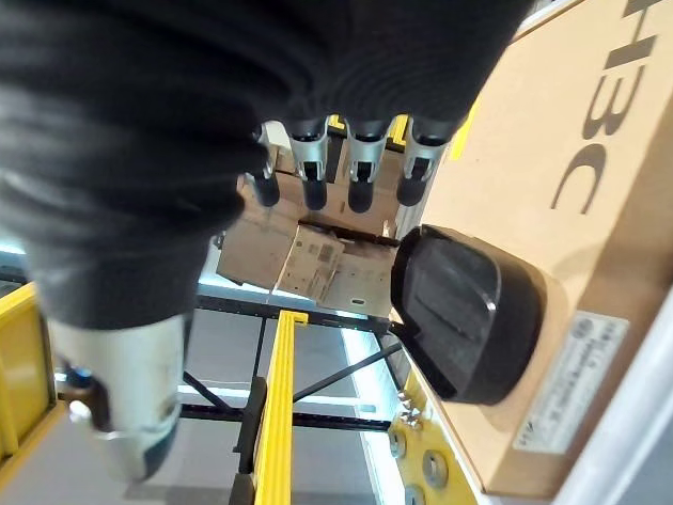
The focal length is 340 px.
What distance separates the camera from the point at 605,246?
23.2cm

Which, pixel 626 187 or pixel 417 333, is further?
pixel 417 333

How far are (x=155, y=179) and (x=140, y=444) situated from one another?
0.09 m

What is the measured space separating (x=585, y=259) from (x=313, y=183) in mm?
195

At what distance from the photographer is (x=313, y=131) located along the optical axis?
172 millimetres

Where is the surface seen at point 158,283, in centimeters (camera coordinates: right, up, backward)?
(-4.3, -0.8, -8.0)

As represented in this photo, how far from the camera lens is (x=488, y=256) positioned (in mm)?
289

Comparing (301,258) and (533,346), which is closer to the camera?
(533,346)

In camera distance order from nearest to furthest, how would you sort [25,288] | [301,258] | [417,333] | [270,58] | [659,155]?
[270,58] → [659,155] → [417,333] → [25,288] → [301,258]

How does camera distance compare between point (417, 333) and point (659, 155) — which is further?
point (417, 333)

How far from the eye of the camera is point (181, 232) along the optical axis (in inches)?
2.90

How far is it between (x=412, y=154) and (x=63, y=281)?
116 millimetres

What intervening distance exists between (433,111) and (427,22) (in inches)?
1.10

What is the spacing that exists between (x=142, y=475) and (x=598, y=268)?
0.28m

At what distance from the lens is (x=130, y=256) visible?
0.07 meters

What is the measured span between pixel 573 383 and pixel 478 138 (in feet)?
0.97

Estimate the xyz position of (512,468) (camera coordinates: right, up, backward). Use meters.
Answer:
(0.139, -0.171, -0.266)

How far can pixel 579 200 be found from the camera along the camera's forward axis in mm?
257

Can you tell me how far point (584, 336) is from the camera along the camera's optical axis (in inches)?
9.63

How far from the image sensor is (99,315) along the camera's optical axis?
3.08 inches

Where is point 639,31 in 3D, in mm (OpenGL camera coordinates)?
(199, 145, -233)

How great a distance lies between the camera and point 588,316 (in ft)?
0.79

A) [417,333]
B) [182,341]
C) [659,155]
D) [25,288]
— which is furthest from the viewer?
[25,288]
